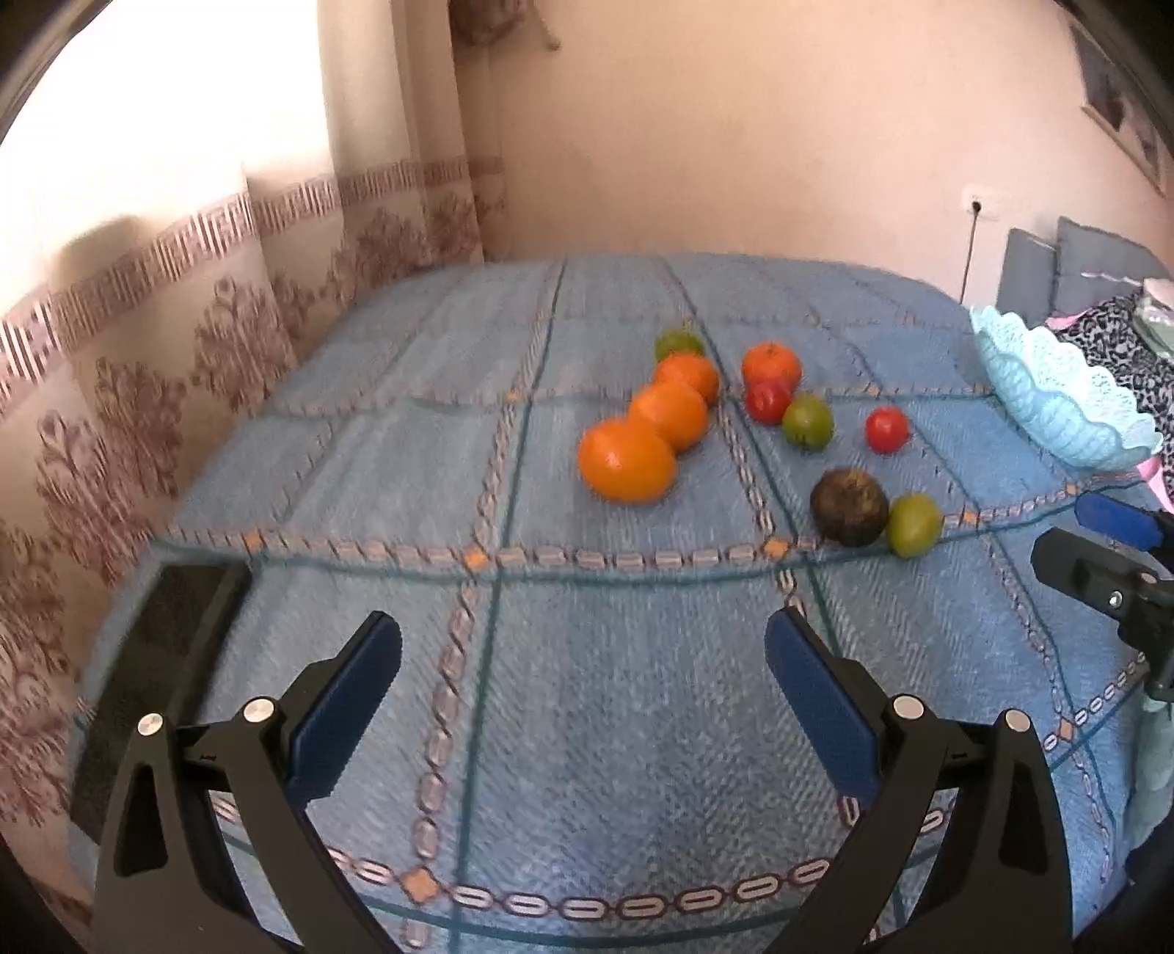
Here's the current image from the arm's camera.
Query: If a gripper meant to grasp the rightmost of the large orange at pixel (625, 461) or the green fruit at pixel (915, 518) in the image slipped onto the other one, which did it end up grasping?
Result: the large orange
Query: Measuring how far the large orange at pixel (625, 461) is from the green fruit at pixel (915, 518), with the tape's end hooked on the large orange at pixel (625, 461), which way does the tape run across the photo: left or right?
Result: right
